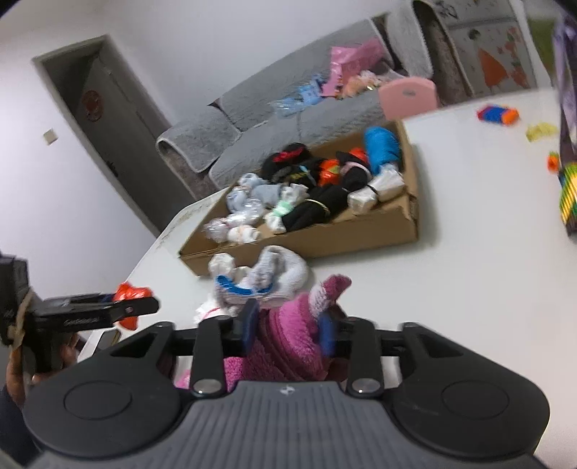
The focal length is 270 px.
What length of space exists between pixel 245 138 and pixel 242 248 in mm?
1425

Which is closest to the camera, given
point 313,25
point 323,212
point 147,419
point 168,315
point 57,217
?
point 147,419

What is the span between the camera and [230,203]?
455 millimetres

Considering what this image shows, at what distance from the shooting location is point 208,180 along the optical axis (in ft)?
4.786

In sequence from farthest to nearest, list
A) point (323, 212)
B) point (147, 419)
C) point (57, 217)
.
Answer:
1. point (57, 217)
2. point (323, 212)
3. point (147, 419)

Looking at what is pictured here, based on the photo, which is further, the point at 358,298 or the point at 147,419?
the point at 358,298

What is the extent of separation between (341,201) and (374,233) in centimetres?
9.5

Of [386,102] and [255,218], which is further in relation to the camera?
[386,102]

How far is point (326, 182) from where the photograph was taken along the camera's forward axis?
330mm

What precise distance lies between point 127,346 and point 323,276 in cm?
20.7

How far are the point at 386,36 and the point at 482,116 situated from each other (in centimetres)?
125.1

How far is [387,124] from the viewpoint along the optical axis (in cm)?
35.1

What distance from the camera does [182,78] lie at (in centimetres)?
165.8

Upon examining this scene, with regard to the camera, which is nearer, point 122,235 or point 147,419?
point 147,419

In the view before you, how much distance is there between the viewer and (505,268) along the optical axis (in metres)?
0.154

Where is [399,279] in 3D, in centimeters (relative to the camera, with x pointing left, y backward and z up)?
(-9.4, -21.0, -2.7)

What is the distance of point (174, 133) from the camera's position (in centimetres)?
132.7

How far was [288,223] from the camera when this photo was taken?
304 mm

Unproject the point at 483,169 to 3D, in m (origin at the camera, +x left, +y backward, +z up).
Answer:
(-0.226, -0.240, 0.089)

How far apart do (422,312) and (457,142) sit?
274 millimetres

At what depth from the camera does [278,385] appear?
0.189ft

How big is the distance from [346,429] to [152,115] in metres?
2.386

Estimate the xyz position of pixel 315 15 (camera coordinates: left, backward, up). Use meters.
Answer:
(-0.177, -1.193, 1.420)
